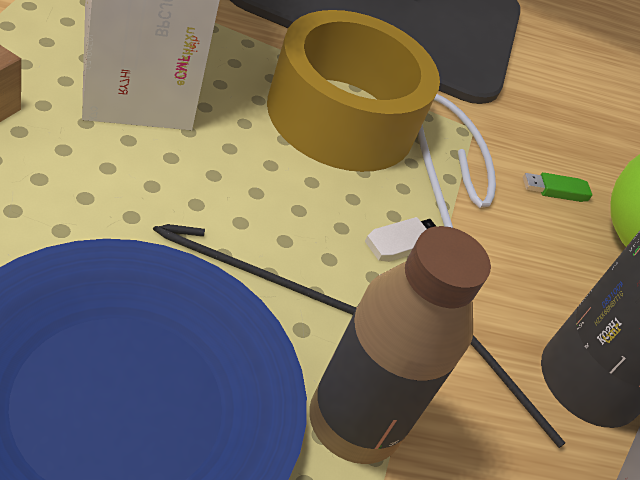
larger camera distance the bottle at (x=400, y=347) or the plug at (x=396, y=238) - The plug
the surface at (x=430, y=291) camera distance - 12.4 inches
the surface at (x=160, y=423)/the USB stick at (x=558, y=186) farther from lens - The USB stick at (x=558, y=186)
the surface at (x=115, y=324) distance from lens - 15.8 inches
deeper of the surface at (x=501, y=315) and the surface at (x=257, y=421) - The surface at (x=501, y=315)
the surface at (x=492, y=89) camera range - 24.1 inches
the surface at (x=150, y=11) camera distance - 17.4 inches
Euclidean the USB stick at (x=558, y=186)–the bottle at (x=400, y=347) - 10.8 inches
